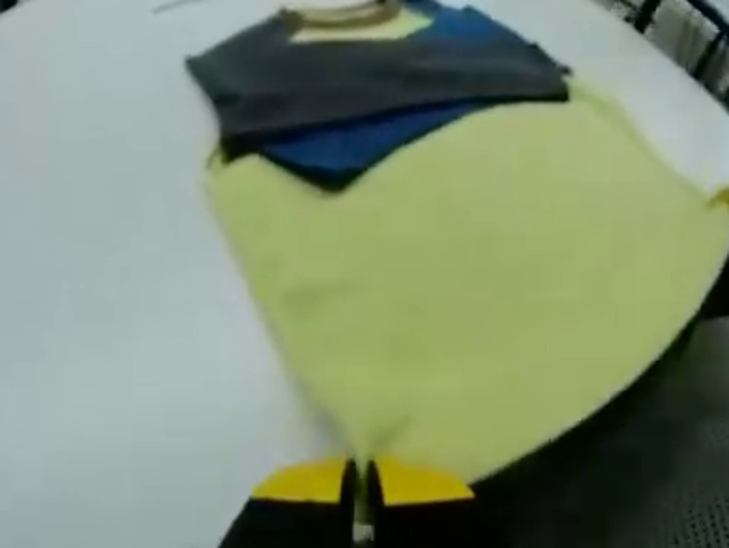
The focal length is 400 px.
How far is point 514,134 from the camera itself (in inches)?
10.67

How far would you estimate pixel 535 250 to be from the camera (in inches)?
8.13

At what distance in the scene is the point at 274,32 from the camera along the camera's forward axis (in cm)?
32.8

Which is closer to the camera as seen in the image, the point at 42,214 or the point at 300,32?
the point at 42,214

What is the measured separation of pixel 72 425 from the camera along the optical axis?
0.15 metres

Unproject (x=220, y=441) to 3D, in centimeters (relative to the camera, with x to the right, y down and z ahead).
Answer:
(-6.5, 7.5, 16.0)

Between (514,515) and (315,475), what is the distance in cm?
10.3

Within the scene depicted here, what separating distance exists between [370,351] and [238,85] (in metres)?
0.23

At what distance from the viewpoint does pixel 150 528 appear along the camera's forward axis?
13.5 centimetres

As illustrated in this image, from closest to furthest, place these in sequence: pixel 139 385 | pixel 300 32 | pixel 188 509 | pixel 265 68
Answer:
pixel 188 509 → pixel 139 385 → pixel 265 68 → pixel 300 32

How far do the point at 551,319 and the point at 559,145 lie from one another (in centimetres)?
16.7

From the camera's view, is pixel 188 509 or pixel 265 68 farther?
pixel 265 68

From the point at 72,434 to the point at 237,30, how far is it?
380 millimetres

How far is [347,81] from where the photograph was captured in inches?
11.15

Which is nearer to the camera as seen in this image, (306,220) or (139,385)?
(139,385)

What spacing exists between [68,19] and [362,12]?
49.4 cm

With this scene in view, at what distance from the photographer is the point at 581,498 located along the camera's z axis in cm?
14.6

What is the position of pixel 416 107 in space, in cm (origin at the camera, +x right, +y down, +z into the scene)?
(3.9, -12.3, 27.6)

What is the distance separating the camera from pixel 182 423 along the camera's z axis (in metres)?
0.16

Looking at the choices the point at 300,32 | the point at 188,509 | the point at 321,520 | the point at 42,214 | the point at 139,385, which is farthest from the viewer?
the point at 300,32

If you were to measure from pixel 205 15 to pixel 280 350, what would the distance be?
40.7cm

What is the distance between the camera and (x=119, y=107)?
27.3cm

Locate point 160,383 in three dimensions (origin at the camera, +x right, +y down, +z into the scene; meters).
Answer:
(-0.099, 0.052, 0.170)
